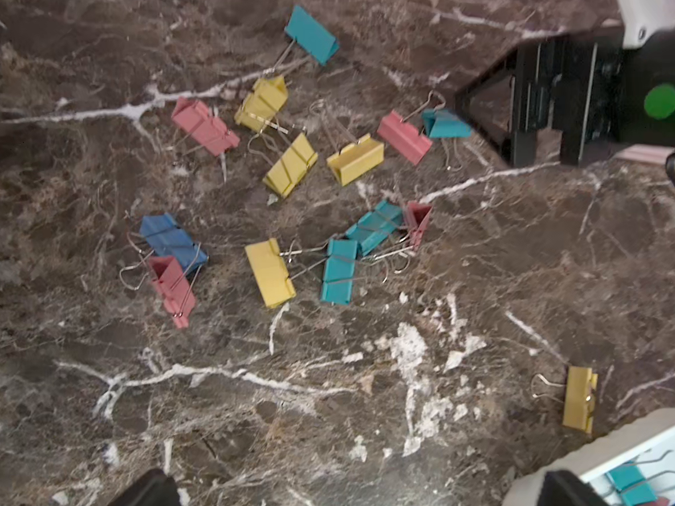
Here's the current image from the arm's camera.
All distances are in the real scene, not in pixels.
The direct distance between the spot at pixel <562, 56> and the spot at pixel <115, 484> works out to 393 millimetres.
The camera depth at the spot at pixel <562, 56> is 210 millimetres.
The 3D distance between the spot at pixel <484, 23> and the spot at pixel <258, 113> comes to 288 millimetres.
